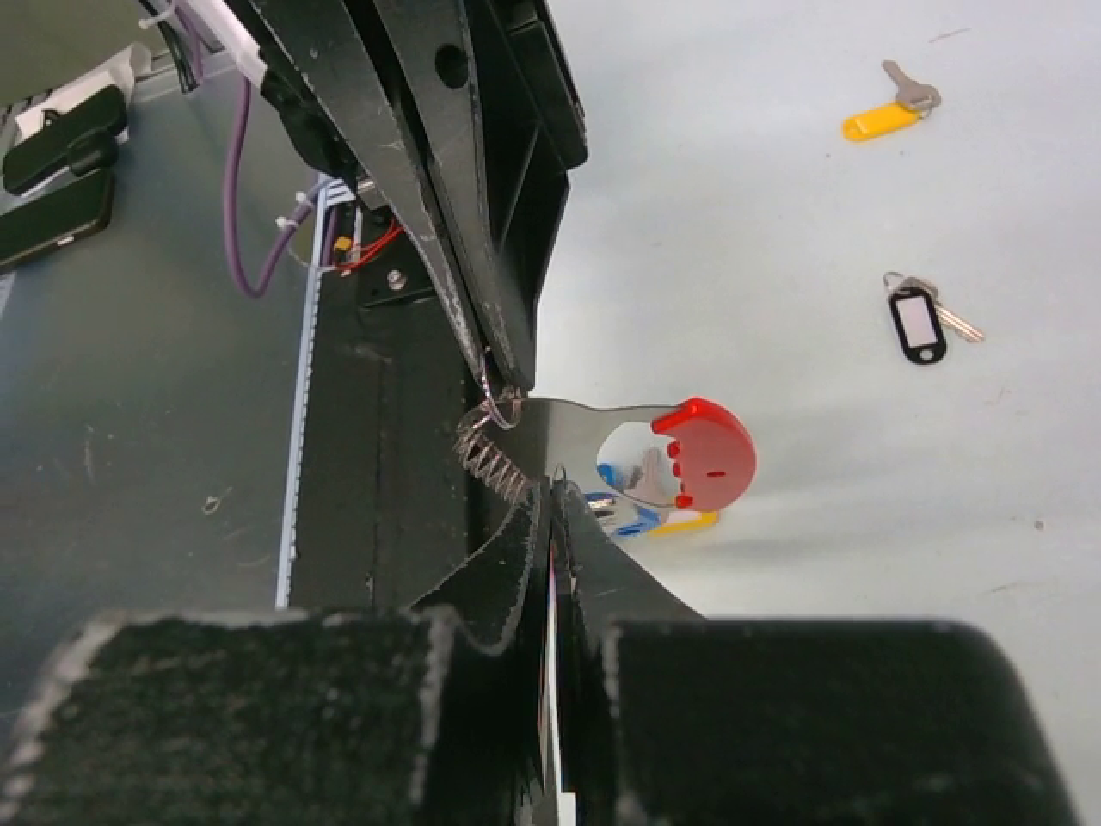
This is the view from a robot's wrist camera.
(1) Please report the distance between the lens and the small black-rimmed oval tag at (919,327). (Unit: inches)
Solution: Roughly 15 inches.
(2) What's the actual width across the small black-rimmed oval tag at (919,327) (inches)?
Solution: Just about 1 inch.
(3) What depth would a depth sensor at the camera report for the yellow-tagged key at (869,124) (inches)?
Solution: Looks like 17 inches.
